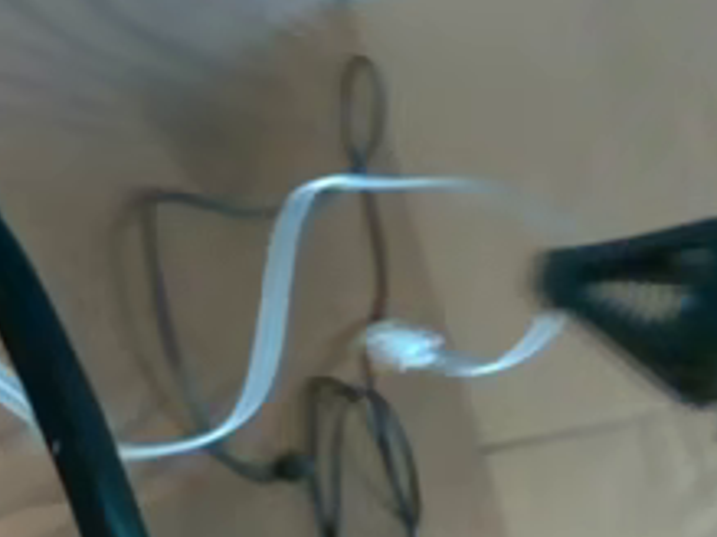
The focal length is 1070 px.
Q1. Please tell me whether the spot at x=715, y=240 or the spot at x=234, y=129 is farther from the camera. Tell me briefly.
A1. Looks like the spot at x=234, y=129.

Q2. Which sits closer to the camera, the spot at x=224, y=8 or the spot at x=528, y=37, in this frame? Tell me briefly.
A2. The spot at x=224, y=8 is closer.

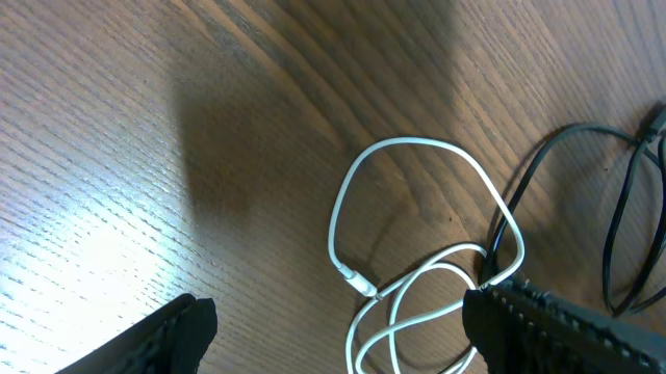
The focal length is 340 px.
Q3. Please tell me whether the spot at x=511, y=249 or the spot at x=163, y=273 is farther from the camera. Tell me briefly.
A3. Looks like the spot at x=511, y=249.

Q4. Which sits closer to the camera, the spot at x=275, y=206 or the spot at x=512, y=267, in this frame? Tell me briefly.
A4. The spot at x=275, y=206 is closer.

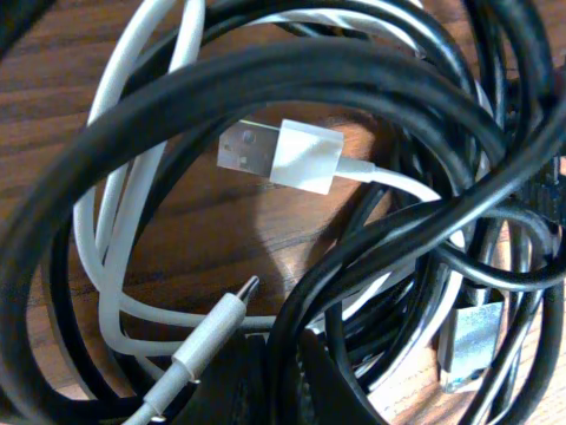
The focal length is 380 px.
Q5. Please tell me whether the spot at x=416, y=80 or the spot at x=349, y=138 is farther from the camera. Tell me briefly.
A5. Looks like the spot at x=349, y=138.

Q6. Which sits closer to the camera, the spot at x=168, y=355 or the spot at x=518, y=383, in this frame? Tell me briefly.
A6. The spot at x=168, y=355 is closer.

